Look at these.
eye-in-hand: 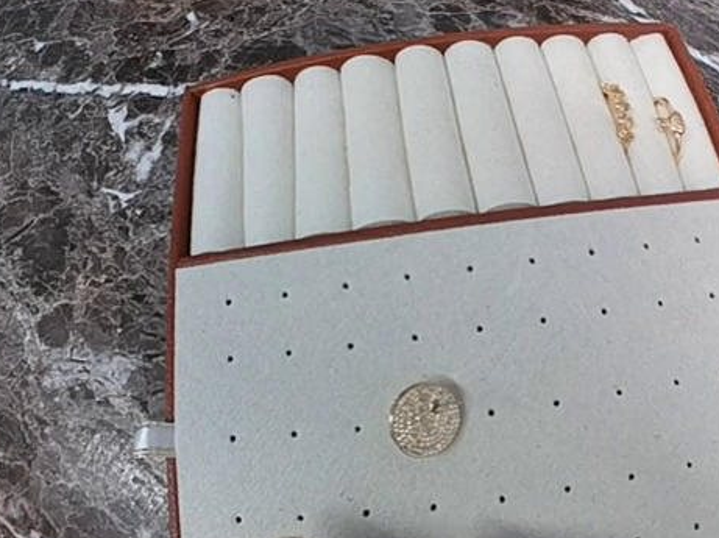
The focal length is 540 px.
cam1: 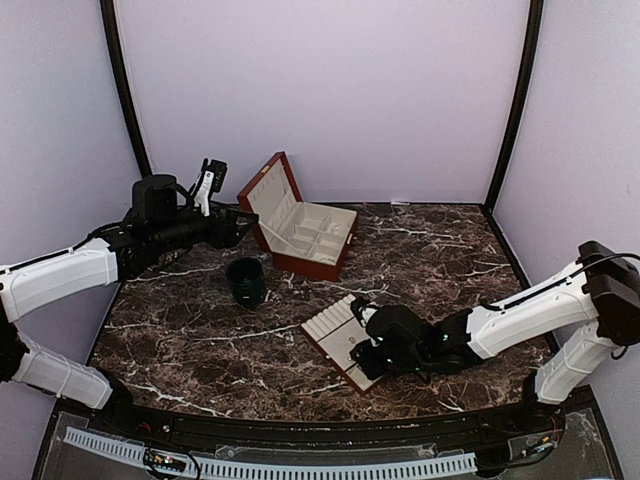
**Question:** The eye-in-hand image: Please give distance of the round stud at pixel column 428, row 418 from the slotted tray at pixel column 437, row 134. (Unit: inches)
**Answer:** Roughly 3 in in a straight line.

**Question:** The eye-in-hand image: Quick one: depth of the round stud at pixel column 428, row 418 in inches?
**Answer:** It's roughly 4 in from the lens.

